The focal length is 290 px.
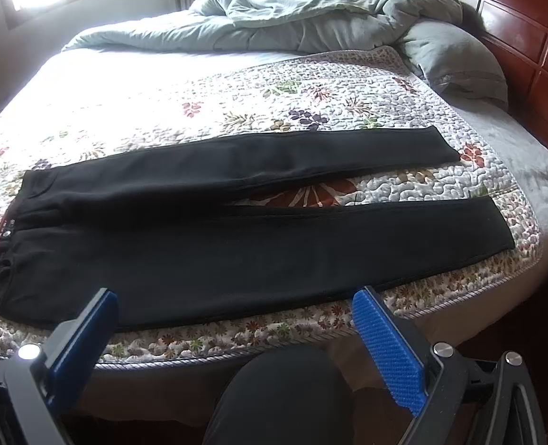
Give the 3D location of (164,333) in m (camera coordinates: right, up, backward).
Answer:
(-0.124, -0.132, -0.304)

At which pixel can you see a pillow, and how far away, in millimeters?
(449, 68), 646 millimeters

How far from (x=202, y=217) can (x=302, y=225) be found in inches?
5.59

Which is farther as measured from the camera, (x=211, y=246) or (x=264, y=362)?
(x=211, y=246)

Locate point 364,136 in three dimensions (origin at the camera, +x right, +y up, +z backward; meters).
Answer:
(0.183, 0.166, -0.535)

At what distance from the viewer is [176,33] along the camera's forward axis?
3.201ft

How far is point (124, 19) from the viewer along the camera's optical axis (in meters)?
1.50

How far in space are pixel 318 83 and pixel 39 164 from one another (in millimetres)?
744

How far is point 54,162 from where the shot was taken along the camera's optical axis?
0.51 meters

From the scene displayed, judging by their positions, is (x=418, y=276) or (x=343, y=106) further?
(x=343, y=106)

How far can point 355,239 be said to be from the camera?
0.39 meters

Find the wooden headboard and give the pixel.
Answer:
(520, 40)

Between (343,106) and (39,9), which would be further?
(39,9)

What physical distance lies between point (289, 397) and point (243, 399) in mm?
43

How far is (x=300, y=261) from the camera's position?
1.200ft

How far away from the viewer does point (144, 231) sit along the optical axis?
38.5cm

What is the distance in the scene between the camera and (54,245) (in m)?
0.35

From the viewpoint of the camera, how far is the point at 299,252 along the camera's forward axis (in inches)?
14.71

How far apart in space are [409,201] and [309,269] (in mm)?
213
